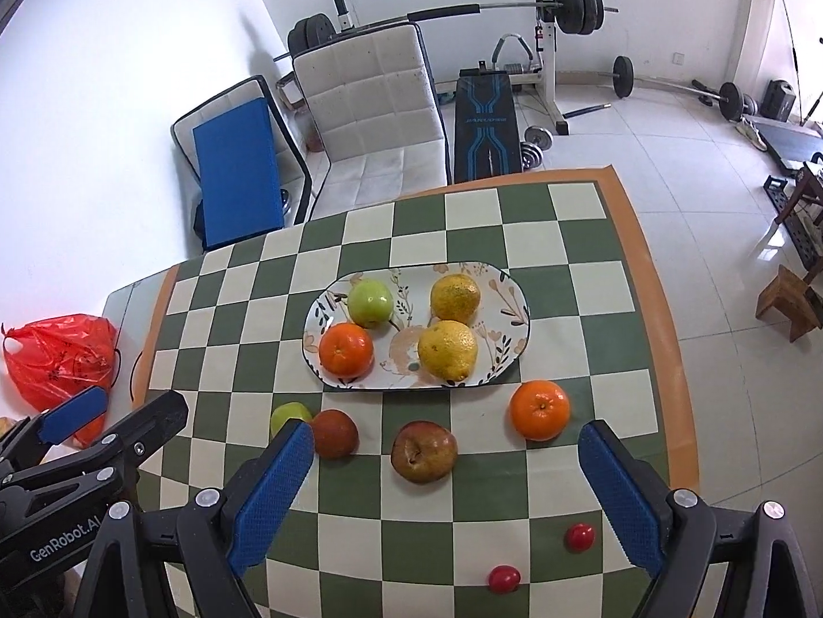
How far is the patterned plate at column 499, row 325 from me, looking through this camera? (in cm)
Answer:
40.4 centimeters
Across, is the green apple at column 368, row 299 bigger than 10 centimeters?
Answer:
no
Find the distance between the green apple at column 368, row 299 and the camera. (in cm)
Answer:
39.6 centimeters
